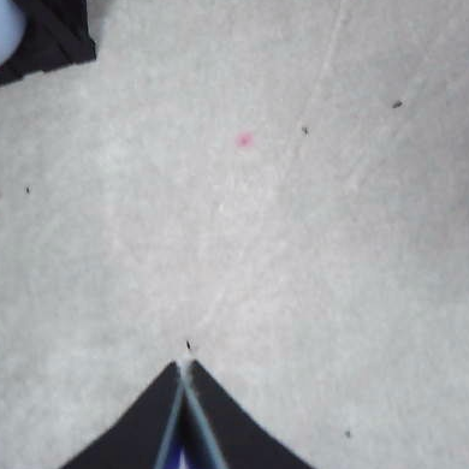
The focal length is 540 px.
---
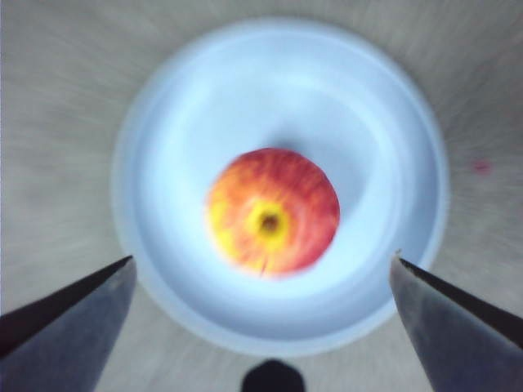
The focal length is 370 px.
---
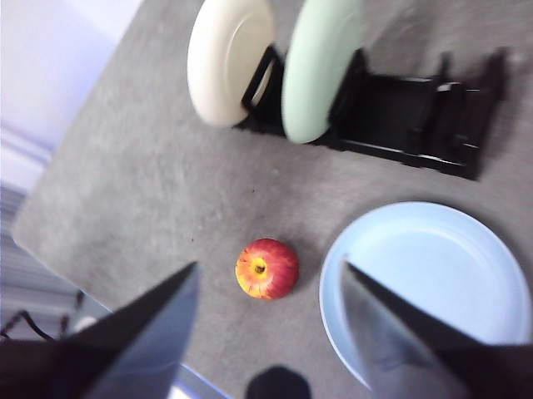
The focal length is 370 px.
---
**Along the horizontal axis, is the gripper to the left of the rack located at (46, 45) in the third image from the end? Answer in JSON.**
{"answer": false}

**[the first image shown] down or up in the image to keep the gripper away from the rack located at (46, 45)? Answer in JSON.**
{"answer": "down"}

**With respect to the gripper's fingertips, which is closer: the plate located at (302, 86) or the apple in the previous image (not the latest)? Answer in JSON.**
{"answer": "apple"}

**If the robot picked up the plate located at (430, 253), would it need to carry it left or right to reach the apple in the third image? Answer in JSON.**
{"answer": "left"}

